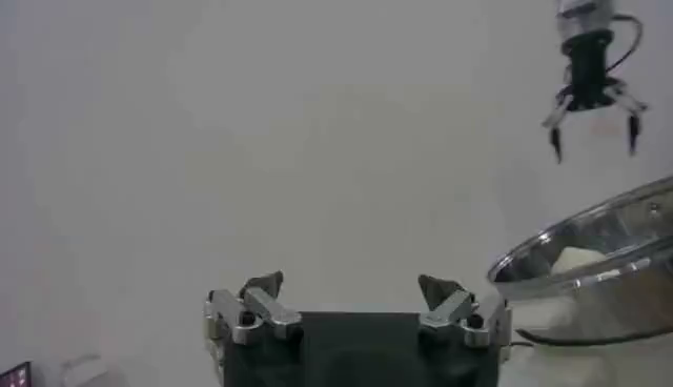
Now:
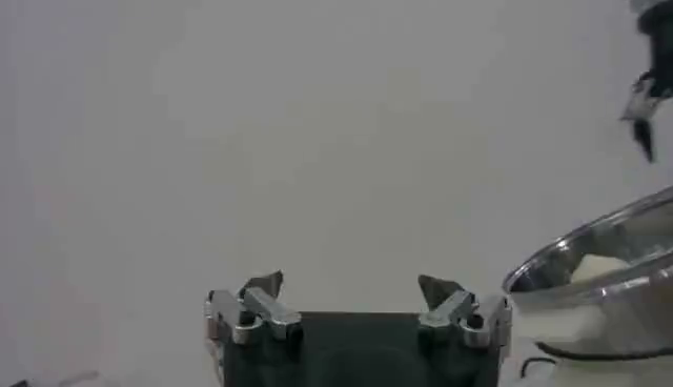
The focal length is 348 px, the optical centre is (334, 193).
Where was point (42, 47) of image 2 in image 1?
[32, 33]
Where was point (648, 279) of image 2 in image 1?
[619, 271]
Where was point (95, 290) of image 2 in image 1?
[91, 278]
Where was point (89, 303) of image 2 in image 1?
[86, 290]
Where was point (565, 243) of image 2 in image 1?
[547, 236]
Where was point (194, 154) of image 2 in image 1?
[188, 143]
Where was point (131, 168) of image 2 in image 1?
[126, 157]
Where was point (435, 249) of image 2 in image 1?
[425, 239]
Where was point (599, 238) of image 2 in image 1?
[579, 231]
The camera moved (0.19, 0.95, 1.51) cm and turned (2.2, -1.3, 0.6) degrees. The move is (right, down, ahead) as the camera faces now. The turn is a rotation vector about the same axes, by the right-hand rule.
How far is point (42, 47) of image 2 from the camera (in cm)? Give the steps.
Match in image 1: (32, 33)
Lens distortion: small
Without the rotation = (32, 33) rotated by (-2.2, 1.3, -0.6) degrees = (49, 55)
Parallax in y = 55 − 47 = 8 px, too small to triangulate
Depth by eye ≈ 72.1 cm
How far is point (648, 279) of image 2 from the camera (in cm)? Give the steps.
Match in image 1: (619, 271)
Lens distortion: small
Without the rotation = (619, 271) rotated by (-2.2, 1.3, -0.6) degrees = (636, 284)
Parallax in x = 636 − 648 = -12 px
Pixels from centre = 636 − 334 = 302 px
Depth = (focal length × move right − pixels from centre × move ahead) ÷ parallax = (348 × 0.19 − 302 × 1.51) ÷ (-12) = (66.12 − 456.02) ÷ (-12) = -389.9 ÷ (-12) = 32.5 cm
